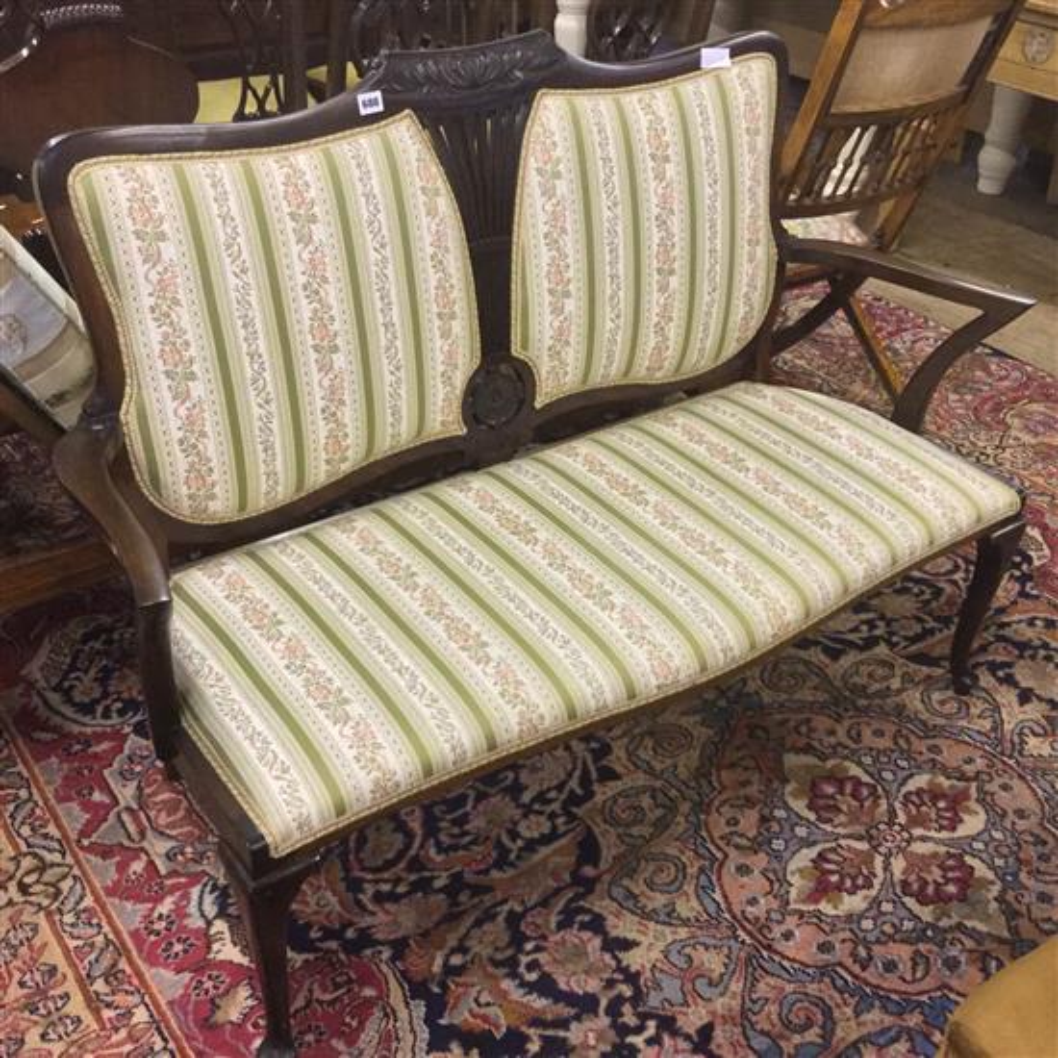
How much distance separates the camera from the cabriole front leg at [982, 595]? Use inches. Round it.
It's roughly 101 in from the lens.

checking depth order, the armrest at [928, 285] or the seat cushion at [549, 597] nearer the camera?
The seat cushion is closer.

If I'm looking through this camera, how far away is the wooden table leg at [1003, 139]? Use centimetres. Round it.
434 cm.

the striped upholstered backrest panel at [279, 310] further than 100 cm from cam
Yes.

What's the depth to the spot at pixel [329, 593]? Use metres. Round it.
The camera is 2.19 m from the spot at pixel [329, 593].

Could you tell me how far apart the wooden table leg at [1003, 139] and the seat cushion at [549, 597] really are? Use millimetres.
I get 2572 mm.

